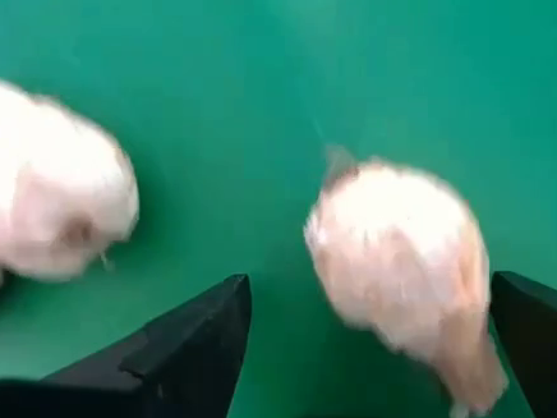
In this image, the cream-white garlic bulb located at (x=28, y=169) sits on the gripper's left.
